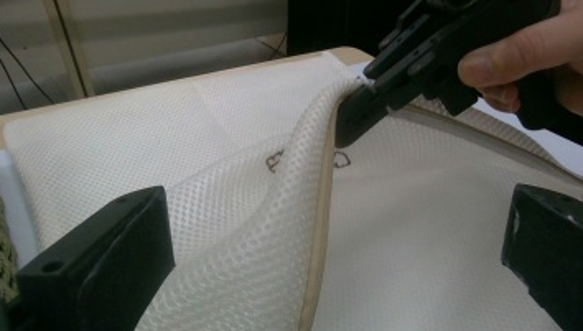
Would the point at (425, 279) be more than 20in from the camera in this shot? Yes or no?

No

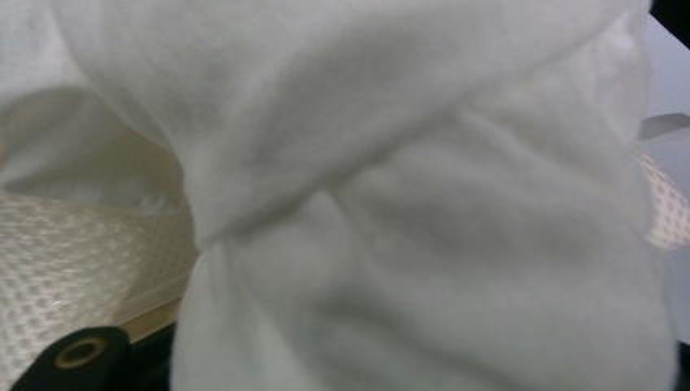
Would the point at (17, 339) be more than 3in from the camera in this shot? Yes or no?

Yes

